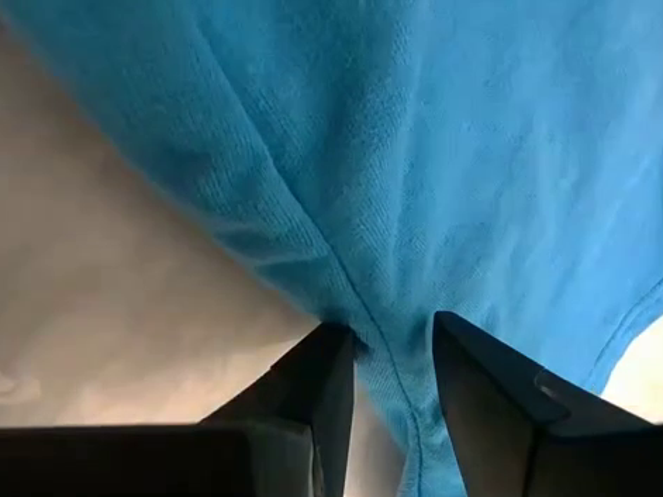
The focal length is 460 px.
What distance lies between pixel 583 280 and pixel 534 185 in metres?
0.058

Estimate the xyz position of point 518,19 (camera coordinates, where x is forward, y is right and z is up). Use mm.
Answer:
(115, 48, 59)

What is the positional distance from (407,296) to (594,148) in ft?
0.294

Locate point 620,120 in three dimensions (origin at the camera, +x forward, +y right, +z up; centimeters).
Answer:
(15.1, 9.8, 4.4)

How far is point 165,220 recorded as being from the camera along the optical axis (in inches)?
3.37

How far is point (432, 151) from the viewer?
11.0 cm

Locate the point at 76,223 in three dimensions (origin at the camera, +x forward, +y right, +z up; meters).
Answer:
(0.078, -0.043, 0.004)

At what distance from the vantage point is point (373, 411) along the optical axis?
12.6 centimetres

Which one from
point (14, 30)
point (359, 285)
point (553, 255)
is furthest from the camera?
point (553, 255)

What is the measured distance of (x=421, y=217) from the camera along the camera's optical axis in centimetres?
11.1

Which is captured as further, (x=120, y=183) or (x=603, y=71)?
(x=603, y=71)

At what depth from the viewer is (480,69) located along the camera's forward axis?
0.370 ft

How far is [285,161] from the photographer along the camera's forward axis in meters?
0.091

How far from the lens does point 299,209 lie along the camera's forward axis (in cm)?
9.2

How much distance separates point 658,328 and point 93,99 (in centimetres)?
26.6

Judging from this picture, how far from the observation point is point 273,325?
103 millimetres

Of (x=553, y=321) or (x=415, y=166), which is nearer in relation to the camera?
(x=415, y=166)

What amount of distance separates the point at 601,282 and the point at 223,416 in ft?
0.553

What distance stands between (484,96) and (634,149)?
0.276 ft

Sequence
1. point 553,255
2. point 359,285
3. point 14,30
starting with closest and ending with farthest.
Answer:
1. point 14,30
2. point 359,285
3. point 553,255

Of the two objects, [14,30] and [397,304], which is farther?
[397,304]

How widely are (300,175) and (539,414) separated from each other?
0.199 ft

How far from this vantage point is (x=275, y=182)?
3.48 inches
